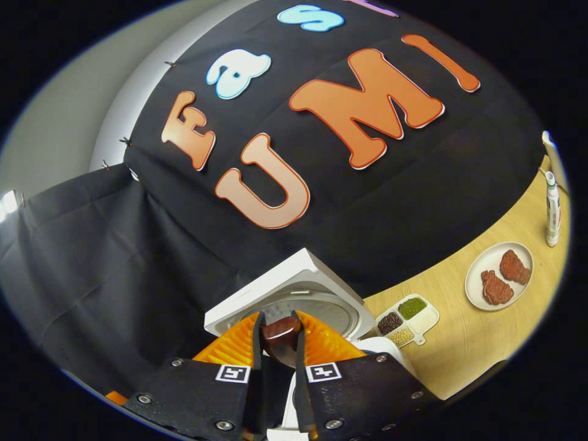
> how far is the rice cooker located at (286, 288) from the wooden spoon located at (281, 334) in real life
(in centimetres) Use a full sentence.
The real-world distance between the wooden spoon located at (281, 334) and the rice cooker located at (286, 288) is approximately 12.1 centimeters.
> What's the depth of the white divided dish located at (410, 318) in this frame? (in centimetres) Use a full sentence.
Along the camera's viewing axis, the white divided dish located at (410, 318) is 37.4 centimeters out.
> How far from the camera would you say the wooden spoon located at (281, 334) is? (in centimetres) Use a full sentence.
The distance between the lens and the wooden spoon located at (281, 334) is 10.2 centimeters.
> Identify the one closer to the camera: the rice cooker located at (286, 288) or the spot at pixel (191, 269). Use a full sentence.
Looking at the rice cooker located at (286, 288) and the spot at pixel (191, 269), the camera sits closer to the rice cooker located at (286, 288).
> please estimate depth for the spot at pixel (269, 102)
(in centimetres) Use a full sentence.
From the viewpoint of this photo, the spot at pixel (269, 102) is 48.4 centimeters away.
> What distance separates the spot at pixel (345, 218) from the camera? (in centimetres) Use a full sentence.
The depth of the spot at pixel (345, 218) is 61.3 centimeters.
